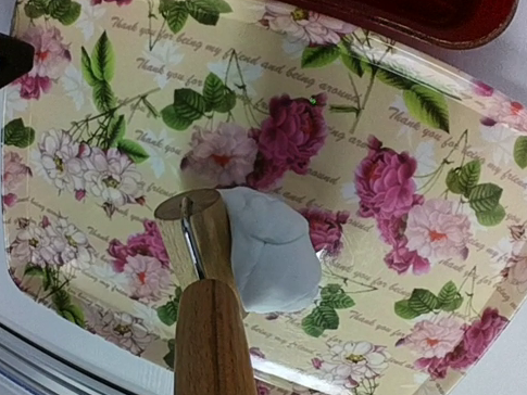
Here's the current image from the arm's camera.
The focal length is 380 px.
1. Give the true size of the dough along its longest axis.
The longest visible dimension of the dough is 5 cm.
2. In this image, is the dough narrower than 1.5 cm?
no
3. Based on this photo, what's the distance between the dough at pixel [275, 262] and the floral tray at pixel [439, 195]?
The distance of the dough at pixel [275, 262] from the floral tray at pixel [439, 195] is about 7 cm.
